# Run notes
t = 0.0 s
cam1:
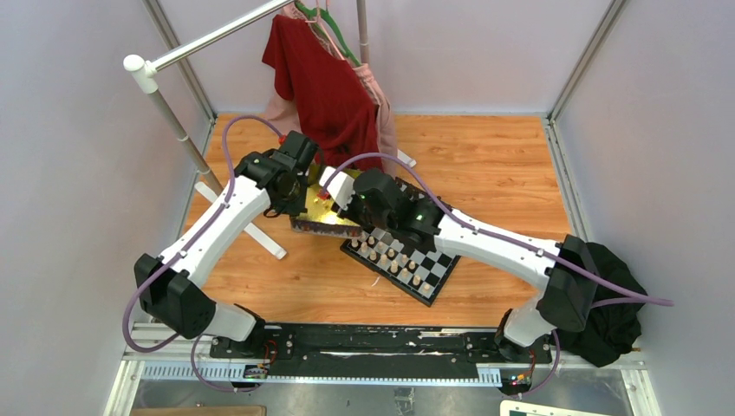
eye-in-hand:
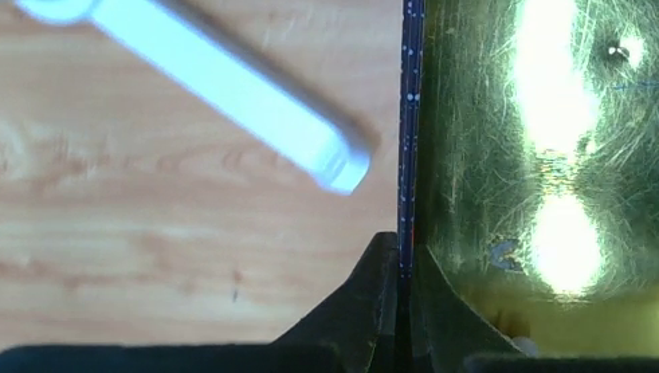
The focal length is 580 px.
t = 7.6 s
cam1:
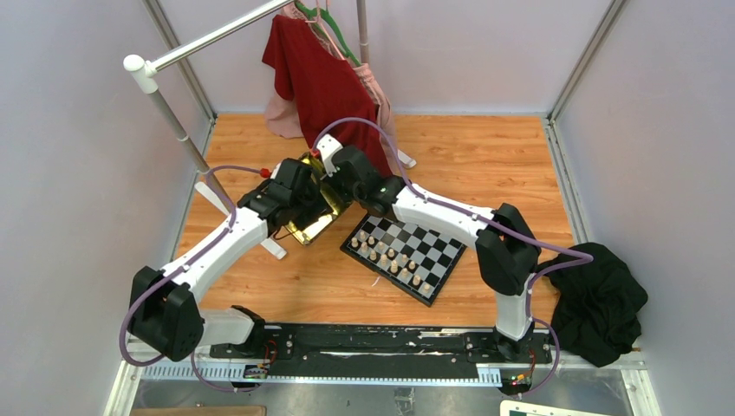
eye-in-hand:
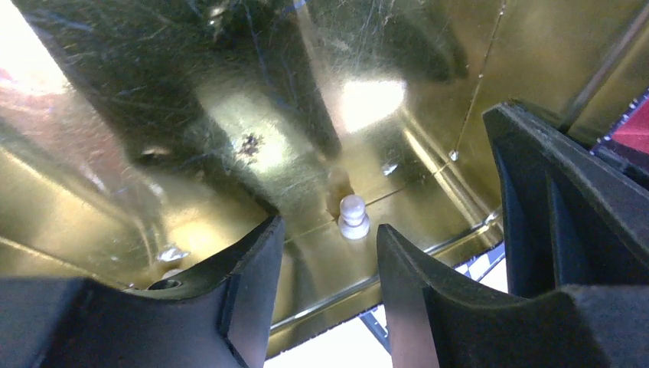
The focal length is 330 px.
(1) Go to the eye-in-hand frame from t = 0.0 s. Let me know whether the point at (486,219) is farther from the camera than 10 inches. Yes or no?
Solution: no
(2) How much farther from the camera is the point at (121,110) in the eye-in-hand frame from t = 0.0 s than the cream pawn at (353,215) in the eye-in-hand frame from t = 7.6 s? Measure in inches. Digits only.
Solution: 8.0
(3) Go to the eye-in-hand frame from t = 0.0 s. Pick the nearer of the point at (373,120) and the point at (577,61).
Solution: point at (577,61)
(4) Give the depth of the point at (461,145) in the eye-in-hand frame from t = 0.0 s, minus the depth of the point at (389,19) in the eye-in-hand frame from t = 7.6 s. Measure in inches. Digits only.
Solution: 2.1
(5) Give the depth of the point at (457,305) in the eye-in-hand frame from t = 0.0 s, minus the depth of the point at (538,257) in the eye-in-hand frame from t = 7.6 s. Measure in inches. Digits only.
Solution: -1.2
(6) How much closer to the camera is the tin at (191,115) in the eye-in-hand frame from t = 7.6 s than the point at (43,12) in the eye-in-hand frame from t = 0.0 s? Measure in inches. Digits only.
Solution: 8.4
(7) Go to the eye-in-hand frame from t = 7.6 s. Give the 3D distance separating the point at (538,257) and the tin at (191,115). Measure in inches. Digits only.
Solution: 5.3
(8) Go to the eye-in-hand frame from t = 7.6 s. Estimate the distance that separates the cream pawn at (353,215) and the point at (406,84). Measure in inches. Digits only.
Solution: 2.4
